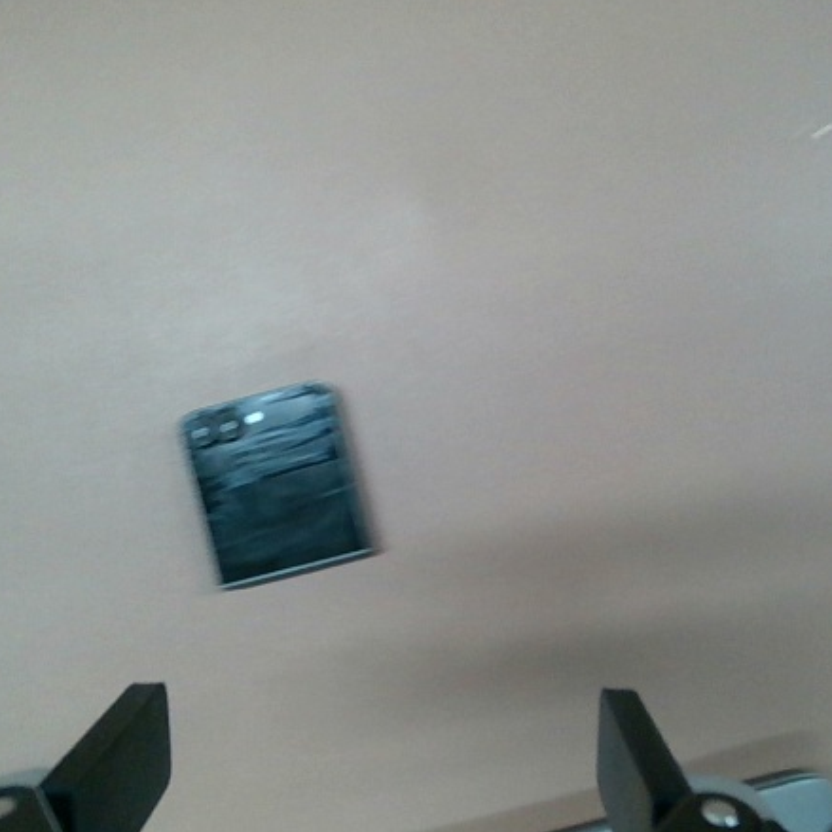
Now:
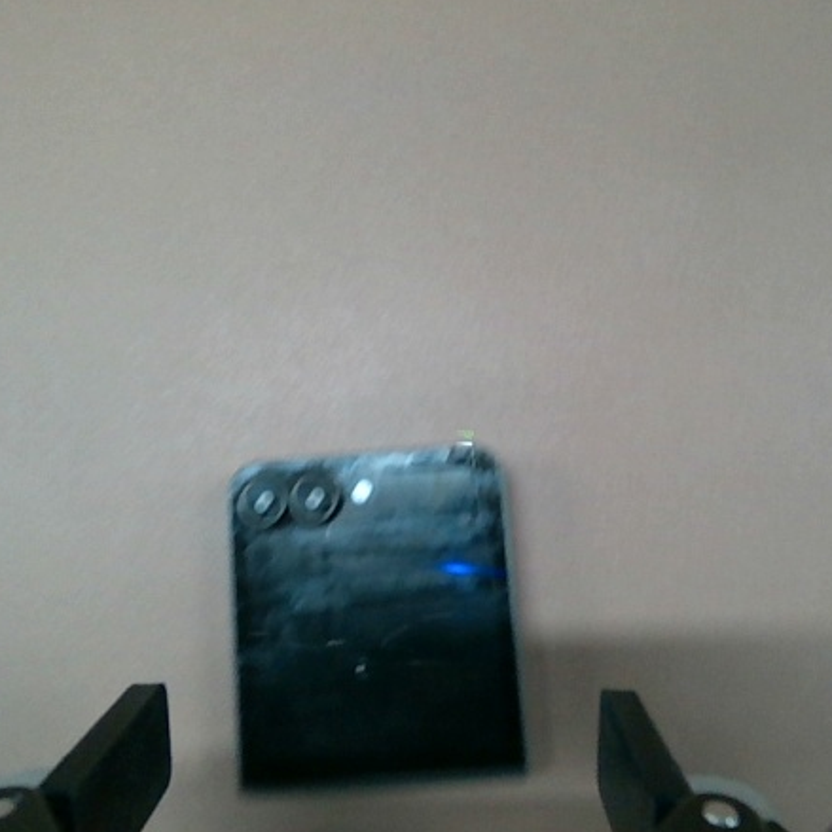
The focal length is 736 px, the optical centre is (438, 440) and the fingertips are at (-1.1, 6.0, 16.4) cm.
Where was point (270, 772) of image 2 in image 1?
[233, 573]
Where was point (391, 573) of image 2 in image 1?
[280, 458]
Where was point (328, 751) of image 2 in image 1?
[264, 557]
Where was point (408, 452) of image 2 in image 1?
[278, 391]
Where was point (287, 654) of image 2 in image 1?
[233, 511]
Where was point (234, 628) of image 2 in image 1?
[201, 501]
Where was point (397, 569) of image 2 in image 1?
[282, 456]
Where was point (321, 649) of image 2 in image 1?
[251, 504]
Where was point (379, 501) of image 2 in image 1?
[265, 420]
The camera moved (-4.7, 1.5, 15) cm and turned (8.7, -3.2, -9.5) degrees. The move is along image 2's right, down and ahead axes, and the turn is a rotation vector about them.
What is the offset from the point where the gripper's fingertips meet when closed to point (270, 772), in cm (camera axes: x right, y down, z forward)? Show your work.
In image 1: (233, 573)
Lens distortion: small
Corrected for the turn = (233, 573) rotated by (-8.7, 3.2, 9.5) degrees = (241, 655)
Parallax in y = 655 - 772 = -117 px
Pixels from centre = 655 - 440 = 215 px
Depth = (focal length · move down - pixels from centre · move ahead) / parallax = (736 · 1.5 - 215 · 15) / (-117) = (1104 - 3225) / (-117) = -2121 / (-117) = 18.1 cm
Right of the camera = (x - centre x) · depth / focal length = (270 - 438) · 18.1 / 736 = -4.1 cm
Down from the camera = (y - centre y) · depth / focal length = (772 - 440) · 18.1 / 736 = 8.2 cm
From the fingertips = (right, down, depth) - fingertips = (-4.1, 8.2, 18.1) - (-1.1, 6.0, 16.4) = (-3.0, 2.2, 1.7) cm
Would the fingertips close on that exact spot? no
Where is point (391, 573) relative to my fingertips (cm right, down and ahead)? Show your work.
In image 1: (280, 458)
Lens distortion: small
Corrected for the turn = (280, 458) rotated by (-8.7, 3.2, 9.5) degrees = (311, 547)
Parallax in x = 311 - 391 = -80 px
Pixels from centre = 311 - 438 = -127 px
Depth = (focal length · move right - pixels from centre · move ahead) / parallax = (736 · (-4.7) - (-127) · 15) / (-80) = (-3459.2 - (-1905)) / (-80) = -1554.2 / (-80) = 19.4 cm
Right of the camera = (x - centre x) · depth / focal length = (391 - 438) · 19.4 / 736 = -1.2 cm
Down from the camera = (y - centre y) · depth / focal length = (573 - 440) · 19.4 / 736 = 3.5 cm
From the fingertips = (right, down, depth) - fingertips = (-1.2, 3.5, 19.4) - (-1.1, 6.0, 16.4) = (-0.1, -2.5, 3.0) cm
Would the fingertips close on that exact spot? no
